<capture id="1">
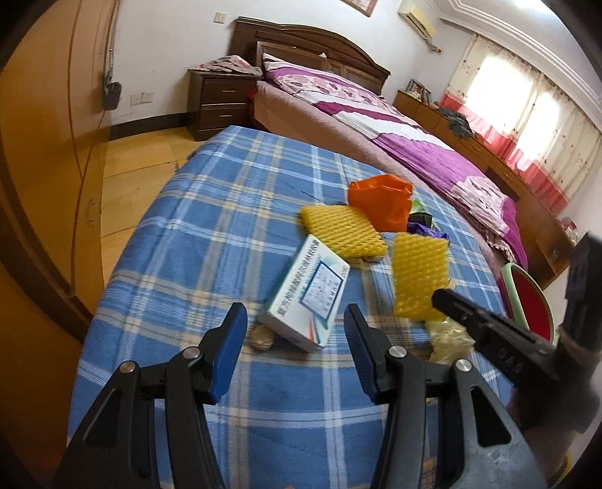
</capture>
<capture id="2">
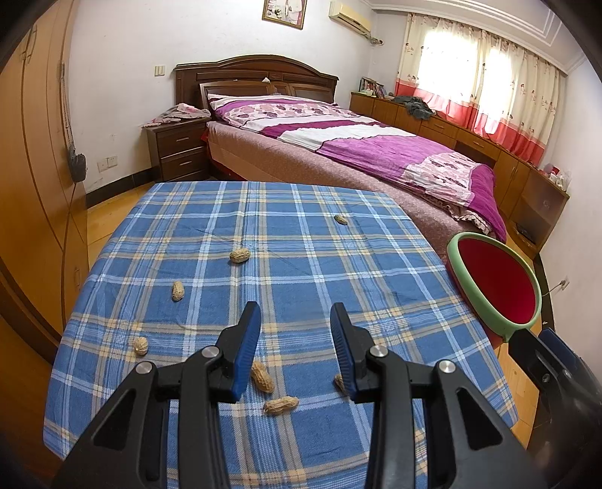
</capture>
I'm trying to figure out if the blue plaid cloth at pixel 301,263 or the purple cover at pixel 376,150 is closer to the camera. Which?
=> The blue plaid cloth
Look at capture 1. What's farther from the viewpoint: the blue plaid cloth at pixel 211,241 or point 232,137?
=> Point 232,137
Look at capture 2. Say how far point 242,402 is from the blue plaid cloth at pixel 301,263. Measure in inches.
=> About 7.6 inches
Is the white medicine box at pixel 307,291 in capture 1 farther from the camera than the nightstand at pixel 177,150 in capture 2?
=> No
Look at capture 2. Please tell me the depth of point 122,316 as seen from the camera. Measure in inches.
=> About 8.1 inches
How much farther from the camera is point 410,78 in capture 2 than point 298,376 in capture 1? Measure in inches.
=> 87.9 inches
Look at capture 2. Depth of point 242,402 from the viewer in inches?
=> About 6.5 inches
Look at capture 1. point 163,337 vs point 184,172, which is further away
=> Point 184,172
